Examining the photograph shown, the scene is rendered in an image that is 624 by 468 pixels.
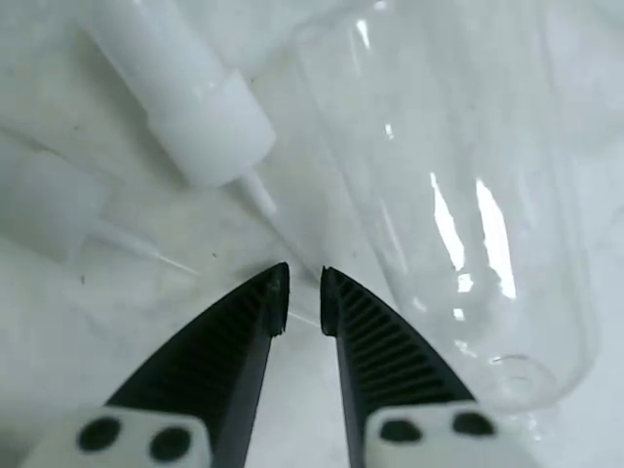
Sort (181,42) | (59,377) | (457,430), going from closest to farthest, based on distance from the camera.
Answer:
(457,430) → (181,42) → (59,377)

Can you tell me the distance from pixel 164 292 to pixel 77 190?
3.9 centimetres

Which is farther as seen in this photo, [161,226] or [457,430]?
[161,226]

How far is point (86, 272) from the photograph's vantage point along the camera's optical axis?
13.2 cm

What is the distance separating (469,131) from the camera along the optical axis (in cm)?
12.6

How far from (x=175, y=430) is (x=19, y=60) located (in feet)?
0.34

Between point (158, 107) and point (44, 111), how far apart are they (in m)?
0.04

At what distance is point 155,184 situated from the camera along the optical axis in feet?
0.41

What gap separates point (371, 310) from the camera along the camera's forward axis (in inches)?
4.46

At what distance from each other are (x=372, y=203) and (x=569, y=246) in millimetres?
65

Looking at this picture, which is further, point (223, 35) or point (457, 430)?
point (223, 35)

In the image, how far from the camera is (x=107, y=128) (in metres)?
0.12

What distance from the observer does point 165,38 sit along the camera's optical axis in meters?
0.10

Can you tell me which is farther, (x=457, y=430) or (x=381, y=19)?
(x=381, y=19)

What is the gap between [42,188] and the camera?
0.12m

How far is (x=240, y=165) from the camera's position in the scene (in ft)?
0.38

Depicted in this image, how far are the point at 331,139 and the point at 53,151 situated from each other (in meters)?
0.08

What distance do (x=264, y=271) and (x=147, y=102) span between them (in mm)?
54

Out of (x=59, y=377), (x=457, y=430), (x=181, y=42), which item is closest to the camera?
(x=457, y=430)

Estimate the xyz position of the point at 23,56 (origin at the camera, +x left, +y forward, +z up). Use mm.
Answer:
(76, 113, 46)

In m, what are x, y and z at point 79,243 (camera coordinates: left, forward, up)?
(0.066, 0.122, -0.002)

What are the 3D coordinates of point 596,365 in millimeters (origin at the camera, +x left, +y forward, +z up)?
(-98, 156, -46)

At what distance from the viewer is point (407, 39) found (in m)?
0.12
